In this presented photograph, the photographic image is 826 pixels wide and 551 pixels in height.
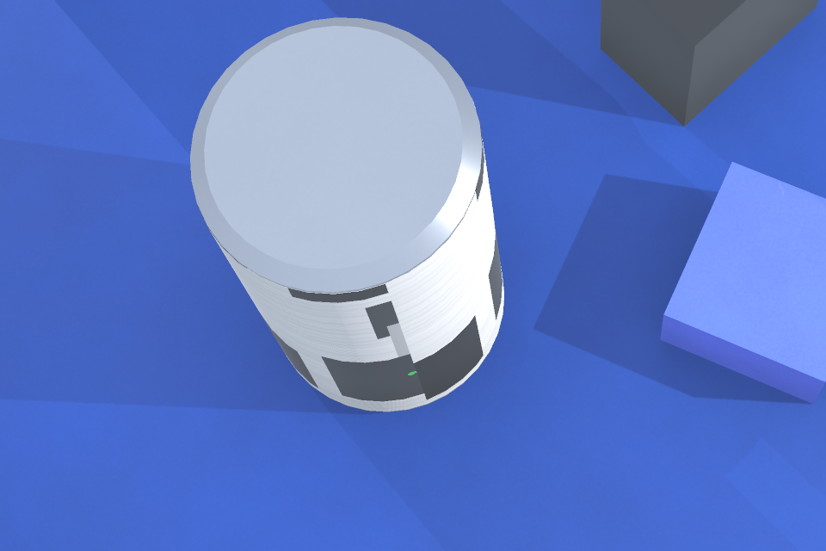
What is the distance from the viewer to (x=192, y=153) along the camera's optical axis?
405 millimetres

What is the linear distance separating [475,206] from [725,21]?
0.11 m

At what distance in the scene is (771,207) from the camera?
48.6cm

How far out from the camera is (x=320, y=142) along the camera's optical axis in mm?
399

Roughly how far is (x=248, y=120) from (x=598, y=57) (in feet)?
0.53

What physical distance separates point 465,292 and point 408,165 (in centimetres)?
5.1

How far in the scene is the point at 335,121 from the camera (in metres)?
0.40

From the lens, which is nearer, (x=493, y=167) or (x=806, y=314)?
(x=806, y=314)

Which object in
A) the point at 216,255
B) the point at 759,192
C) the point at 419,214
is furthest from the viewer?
the point at 216,255

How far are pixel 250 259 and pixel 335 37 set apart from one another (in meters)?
0.06

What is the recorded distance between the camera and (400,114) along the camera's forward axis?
1.310ft

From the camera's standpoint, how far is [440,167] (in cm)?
39.4

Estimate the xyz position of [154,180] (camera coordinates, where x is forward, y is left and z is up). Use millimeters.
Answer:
(532, 77, 28)

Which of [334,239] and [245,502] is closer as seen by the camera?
[334,239]

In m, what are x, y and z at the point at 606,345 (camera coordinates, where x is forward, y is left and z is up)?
(0.505, -0.054, -0.020)

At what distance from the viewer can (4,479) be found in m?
0.51

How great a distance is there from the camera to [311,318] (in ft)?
1.36

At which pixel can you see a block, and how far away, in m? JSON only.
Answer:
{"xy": [757, 285], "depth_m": 0.480}
